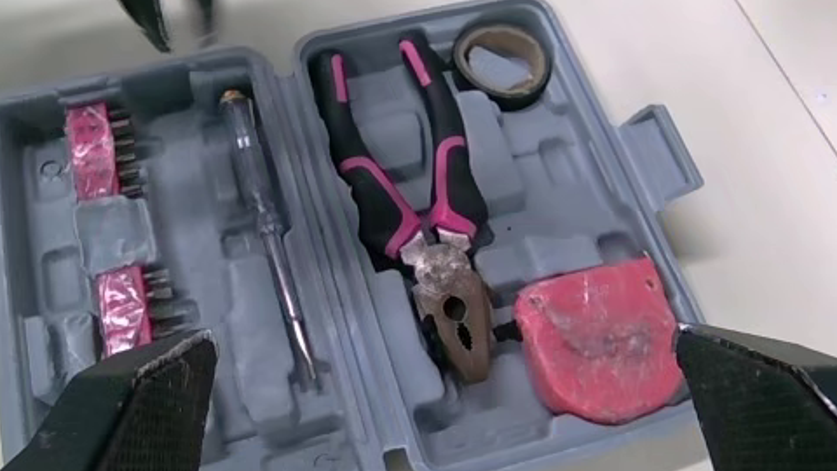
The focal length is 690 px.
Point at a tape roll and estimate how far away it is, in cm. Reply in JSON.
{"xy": [503, 60], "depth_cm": 30.5}
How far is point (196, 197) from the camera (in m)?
0.275
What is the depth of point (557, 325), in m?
0.246
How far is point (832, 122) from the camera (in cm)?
30.9
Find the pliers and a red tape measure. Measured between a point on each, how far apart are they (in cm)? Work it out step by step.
Pliers: pixel (407, 213), depth: about 26.2 cm
Red tape measure: pixel (595, 337), depth: about 24.4 cm
Offset across the image: about 8.1 cm
Depth offset = 26.2 - 24.4 = 1.8 cm
Total distance = sqrt(offset across the image^2 + depth offset^2) = sqrt(8.1^2 + 1.8^2) = 8.3 cm
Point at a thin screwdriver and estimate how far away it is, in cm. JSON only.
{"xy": [272, 250], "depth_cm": 26.0}
